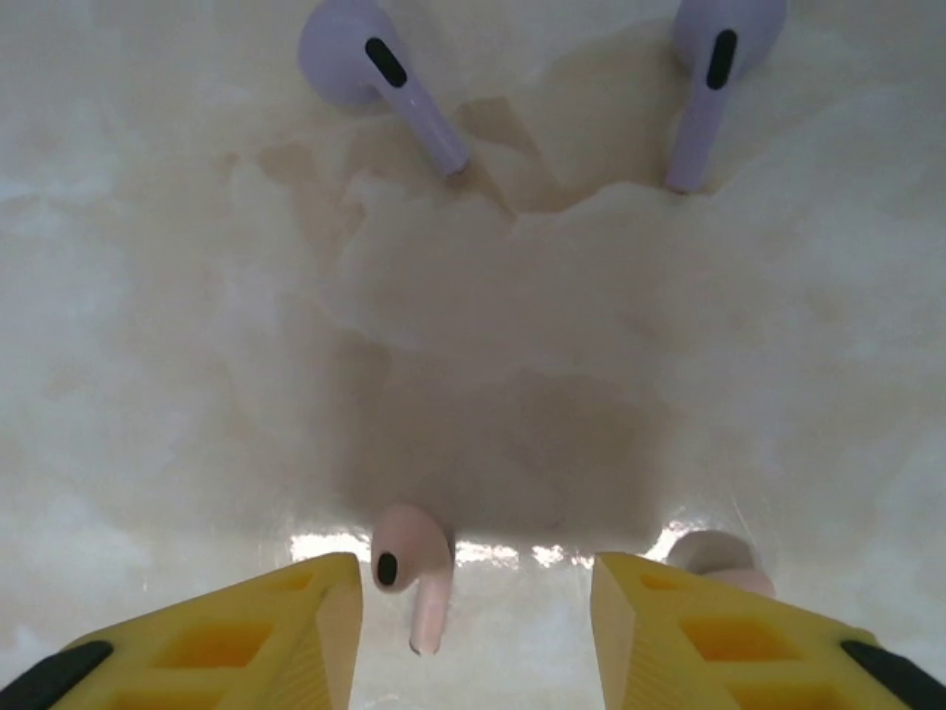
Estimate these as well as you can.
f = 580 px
- end effector lateral offset to the pale pink earbud located at column 411, row 550: left by 1.2cm
- fingertip plane to the pale pink earbud located at column 411, row 550: 1.0cm
